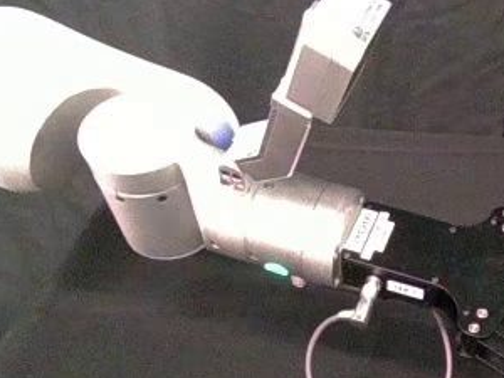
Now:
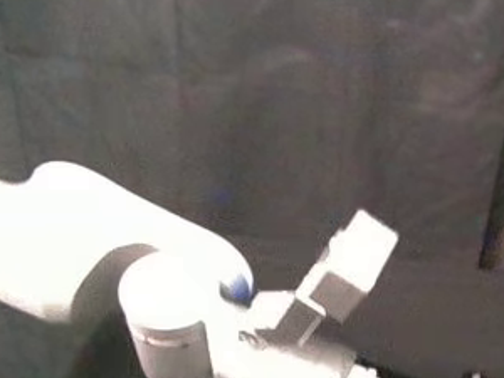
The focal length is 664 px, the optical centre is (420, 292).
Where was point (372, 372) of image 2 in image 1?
[384, 215]
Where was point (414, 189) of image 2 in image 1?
[425, 48]
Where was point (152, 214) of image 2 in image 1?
[110, 56]
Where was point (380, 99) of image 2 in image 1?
out of view
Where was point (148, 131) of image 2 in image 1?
[127, 11]
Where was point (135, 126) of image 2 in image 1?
[112, 7]
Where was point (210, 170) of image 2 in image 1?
[201, 50]
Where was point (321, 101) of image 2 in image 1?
out of view
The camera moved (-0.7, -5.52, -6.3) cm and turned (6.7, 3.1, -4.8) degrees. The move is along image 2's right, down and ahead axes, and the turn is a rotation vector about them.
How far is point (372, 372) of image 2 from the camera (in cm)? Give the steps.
In image 1: (384, 215)
Lens distortion: small
Corrected for the turn = (384, 215) rotated by (-6.7, -3.1, 4.8) degrees = (352, 289)
Shift in y = 289 - 372 = -83 px
Pixels from centre = 289 - 292 = -3 px
Depth = (focal length * move down - pixels from centre * move ahead) / shift = (664 * (-5.52) - (-3) * (-6.3)) / (-83) = (-3665.28 - 18.9) / (-83) = -3684.18 / (-83) = 44.4 cm
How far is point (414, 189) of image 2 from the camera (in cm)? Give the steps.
In image 1: (425, 48)
Lens distortion: small
Corrected for the turn = (425, 48) rotated by (-6.7, -3.1, 4.8) degrees = (406, 132)
Shift in y = 132 - 189 = -57 px
Pixels from centre = 132 - 292 = -160 px
Depth = (focal length * move down - pixels from centre * move ahead) / shift = (664 * (-5.52) - (-160) * (-6.3)) / (-57) = (-3665.28 - 1008) / (-57) = -4673.28 / (-57) = 82.0 cm
